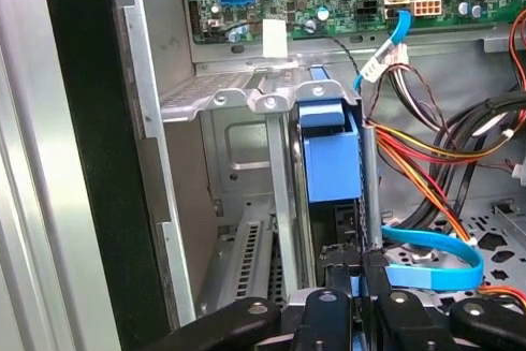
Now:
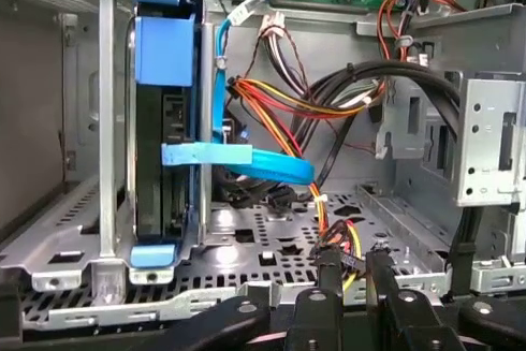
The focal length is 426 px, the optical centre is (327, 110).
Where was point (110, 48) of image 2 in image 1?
[281, 171]
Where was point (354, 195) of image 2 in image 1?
[492, 217]
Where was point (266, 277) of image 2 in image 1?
hidden
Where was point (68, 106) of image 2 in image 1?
[210, 160]
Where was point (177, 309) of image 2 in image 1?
out of view
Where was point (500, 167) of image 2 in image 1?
out of view
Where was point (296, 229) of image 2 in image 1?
hidden
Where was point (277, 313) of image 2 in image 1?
on the gripper
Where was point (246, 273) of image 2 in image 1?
hidden
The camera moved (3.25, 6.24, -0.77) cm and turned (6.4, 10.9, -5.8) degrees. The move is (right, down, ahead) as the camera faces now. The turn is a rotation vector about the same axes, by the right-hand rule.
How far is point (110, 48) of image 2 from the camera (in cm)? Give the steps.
Same point in image 1: (281, 171)
Lens distortion: small
Without the rotation = (281, 171) rotated by (-6.4, -10.9, 5.8) degrees = (185, 215)
Disparity in y = 215 - 48 = 167 px
Pixels from centre = 215 - 110 = 105 px
Depth = (focal length × move down - pixels from centre × move ahead) / disparity = (426 × 6.24 - 105 × (-0.77)) / 167 = (2658.24 - (-80.85)) / 167 = 2739.09 / 167 = 16.4 cm
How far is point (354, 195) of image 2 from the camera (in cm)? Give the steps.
Same point in image 1: (492, 217)
Lens distortion: small
Without the rotation = (492, 217) rotated by (-6.4, -10.9, 5.8) degrees = (395, 274)
Disparity in y = 274 - 195 = 79 px
Pixels from centre = 274 - 110 = 164 px
Depth = (focal length × move down - pixels from centre × move ahead) / disparity = (426 × 6.24 - 164 × (-0.77)) / 79 = (2658.24 - (-126.28)) / 79 = 2784.52 / 79 = 35.2 cm
